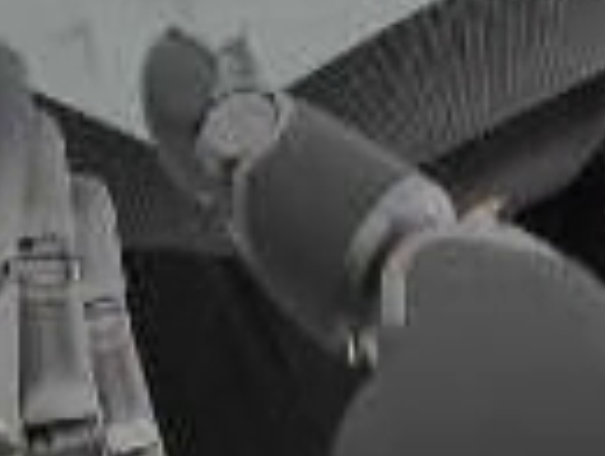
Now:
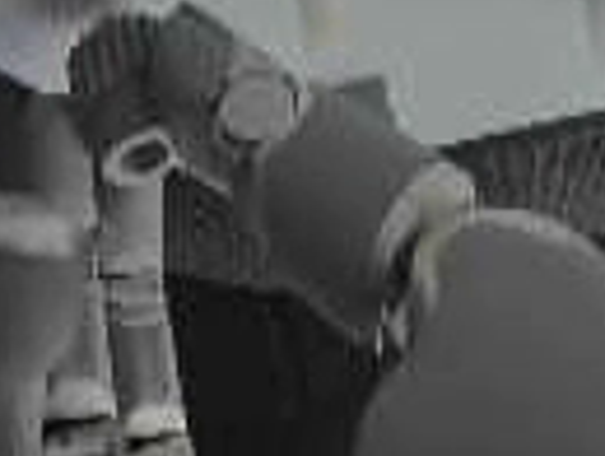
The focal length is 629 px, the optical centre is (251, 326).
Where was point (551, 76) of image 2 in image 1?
[355, 1]
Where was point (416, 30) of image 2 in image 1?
out of view
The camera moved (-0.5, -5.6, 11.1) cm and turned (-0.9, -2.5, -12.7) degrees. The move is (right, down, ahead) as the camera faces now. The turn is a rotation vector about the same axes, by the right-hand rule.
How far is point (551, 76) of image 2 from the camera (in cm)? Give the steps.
Match in image 1: (355, 1)
Lens distortion: too large to triangulate
Depth by eye ~ 18.9 cm
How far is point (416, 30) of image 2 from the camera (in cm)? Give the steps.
Match in image 1: out of view, so can't triangulate
Depth by eye ~ 15.2 cm
